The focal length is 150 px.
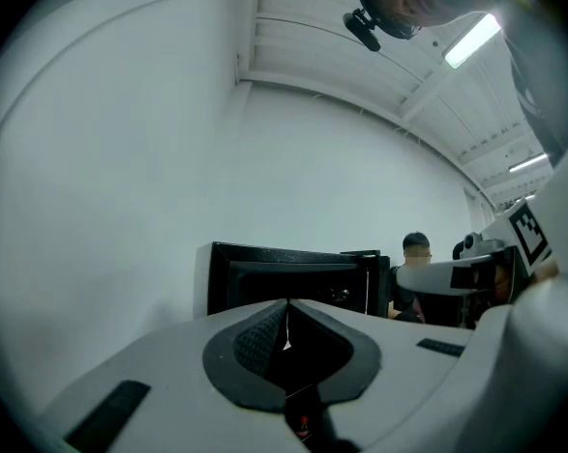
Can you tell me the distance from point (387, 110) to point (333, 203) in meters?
1.465

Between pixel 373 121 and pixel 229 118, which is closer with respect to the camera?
pixel 229 118

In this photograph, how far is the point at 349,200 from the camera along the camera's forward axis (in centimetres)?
111.7

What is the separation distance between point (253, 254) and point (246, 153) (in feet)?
3.499

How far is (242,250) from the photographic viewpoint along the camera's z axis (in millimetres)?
174

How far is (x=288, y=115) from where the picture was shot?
1.164m

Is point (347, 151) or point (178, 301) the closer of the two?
point (178, 301)

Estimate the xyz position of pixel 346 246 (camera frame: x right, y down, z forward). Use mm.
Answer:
(477, 154, 1053)

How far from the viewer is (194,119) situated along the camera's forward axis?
61.5cm

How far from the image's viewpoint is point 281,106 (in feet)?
3.838

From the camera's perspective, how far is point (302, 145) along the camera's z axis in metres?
1.127

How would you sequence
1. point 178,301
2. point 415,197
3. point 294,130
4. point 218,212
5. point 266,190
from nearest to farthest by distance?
point 178,301 → point 218,212 → point 266,190 → point 294,130 → point 415,197

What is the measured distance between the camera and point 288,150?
1097mm

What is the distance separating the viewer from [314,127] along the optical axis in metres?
1.184

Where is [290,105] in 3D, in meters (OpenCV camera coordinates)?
(0.064, -1.180, 1.191)

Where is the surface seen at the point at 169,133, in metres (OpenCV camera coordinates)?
(-0.476, -0.390, 0.460)

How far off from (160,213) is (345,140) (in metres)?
1.524

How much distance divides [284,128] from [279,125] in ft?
0.194

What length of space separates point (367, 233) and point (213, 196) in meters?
1.187

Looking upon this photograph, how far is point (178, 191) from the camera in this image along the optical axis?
0.606m

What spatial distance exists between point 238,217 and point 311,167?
0.678m

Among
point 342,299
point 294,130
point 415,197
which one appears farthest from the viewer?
point 415,197
